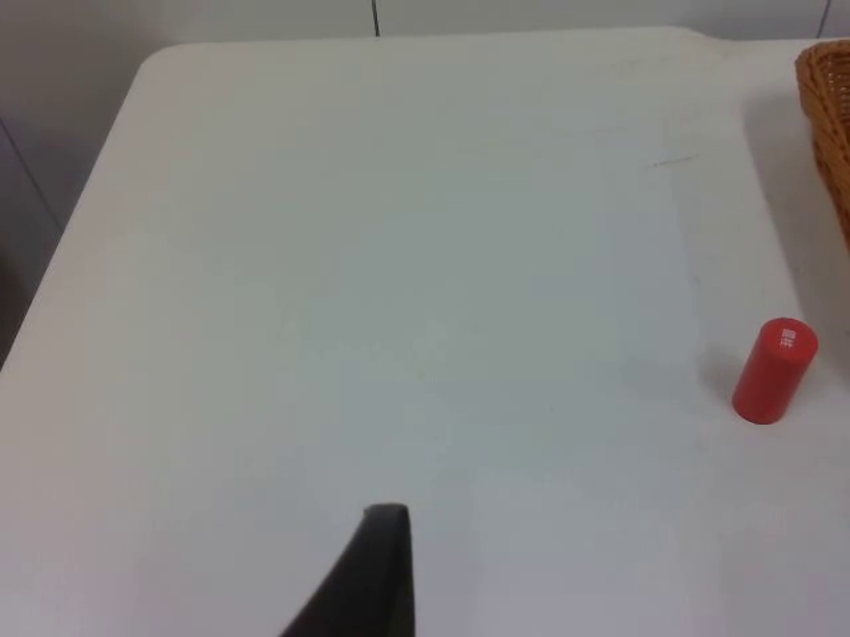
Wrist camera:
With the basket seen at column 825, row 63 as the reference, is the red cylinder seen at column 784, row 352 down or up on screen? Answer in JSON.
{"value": "down"}
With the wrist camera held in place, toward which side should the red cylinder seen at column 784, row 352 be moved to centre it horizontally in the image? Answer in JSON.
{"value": "left"}
